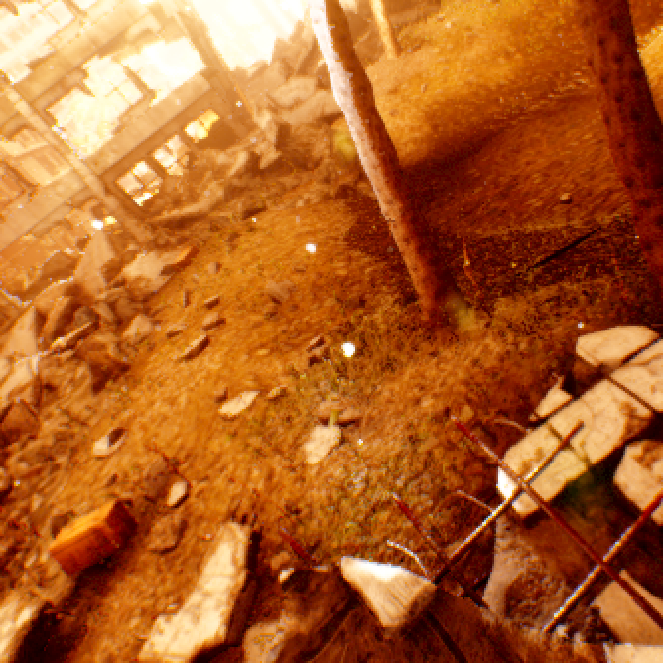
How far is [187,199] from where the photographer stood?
17.1 metres

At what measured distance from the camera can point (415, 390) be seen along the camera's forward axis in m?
6.37

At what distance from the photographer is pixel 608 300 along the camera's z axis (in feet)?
17.9

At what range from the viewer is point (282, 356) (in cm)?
882

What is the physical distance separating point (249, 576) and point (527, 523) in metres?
2.52

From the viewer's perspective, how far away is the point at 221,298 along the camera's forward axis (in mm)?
11421

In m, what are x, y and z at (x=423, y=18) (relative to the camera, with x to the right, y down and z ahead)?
(2.85, -9.64, 18.04)

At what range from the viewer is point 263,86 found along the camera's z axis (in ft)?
105

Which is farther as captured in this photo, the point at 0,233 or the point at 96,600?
the point at 0,233

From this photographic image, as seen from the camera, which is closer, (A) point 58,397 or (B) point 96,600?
(B) point 96,600

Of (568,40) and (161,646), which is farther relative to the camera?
(568,40)

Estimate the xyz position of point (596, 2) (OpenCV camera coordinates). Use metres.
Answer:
(2.07, -2.55, 4.40)

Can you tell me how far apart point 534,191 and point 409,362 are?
574cm

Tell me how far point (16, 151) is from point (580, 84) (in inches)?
1983

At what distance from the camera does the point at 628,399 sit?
4.24 metres

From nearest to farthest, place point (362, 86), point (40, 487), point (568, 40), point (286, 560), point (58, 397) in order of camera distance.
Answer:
point (286, 560) → point (362, 86) → point (40, 487) → point (58, 397) → point (568, 40)

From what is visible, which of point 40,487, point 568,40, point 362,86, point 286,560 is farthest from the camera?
point 568,40

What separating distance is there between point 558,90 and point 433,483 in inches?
504

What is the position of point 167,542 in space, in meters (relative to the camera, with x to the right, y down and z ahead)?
(-1.54, 1.97, 6.87)

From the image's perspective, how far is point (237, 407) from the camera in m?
8.02

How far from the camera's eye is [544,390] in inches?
208

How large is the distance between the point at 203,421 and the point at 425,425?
3466mm

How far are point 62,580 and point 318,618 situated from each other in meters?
5.24
